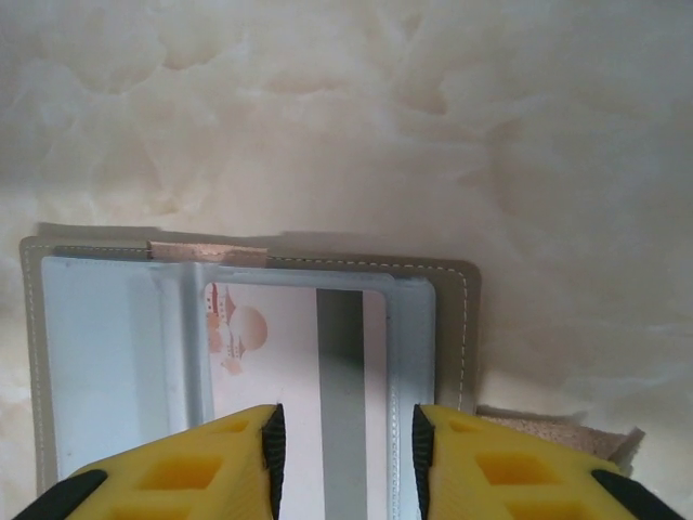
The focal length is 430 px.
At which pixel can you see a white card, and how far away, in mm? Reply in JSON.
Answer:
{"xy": [272, 379], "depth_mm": 119}

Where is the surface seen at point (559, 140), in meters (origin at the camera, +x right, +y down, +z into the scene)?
(0.049, -0.028, 0.097)

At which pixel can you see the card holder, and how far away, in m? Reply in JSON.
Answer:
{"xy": [457, 326], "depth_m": 0.108}

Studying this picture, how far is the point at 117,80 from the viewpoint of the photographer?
13.7 cm

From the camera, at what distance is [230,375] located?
12.4cm

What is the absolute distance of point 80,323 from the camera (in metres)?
0.15

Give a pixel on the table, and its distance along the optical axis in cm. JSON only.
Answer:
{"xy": [433, 108], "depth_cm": 10.5}

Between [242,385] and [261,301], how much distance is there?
0.03 meters

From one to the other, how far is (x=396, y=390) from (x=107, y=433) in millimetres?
107

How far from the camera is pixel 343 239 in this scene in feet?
0.39

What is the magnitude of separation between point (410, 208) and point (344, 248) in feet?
0.07

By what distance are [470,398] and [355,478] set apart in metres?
0.04

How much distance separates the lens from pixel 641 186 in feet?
0.30

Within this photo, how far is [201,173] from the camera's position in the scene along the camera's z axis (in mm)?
130

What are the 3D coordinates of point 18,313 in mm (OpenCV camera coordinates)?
(-130, 19, 167)

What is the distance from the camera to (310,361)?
4.50 inches

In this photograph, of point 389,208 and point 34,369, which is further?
point 34,369

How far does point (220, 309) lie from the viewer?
0.12 meters

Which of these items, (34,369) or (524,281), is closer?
(524,281)

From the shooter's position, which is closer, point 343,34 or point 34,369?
point 343,34
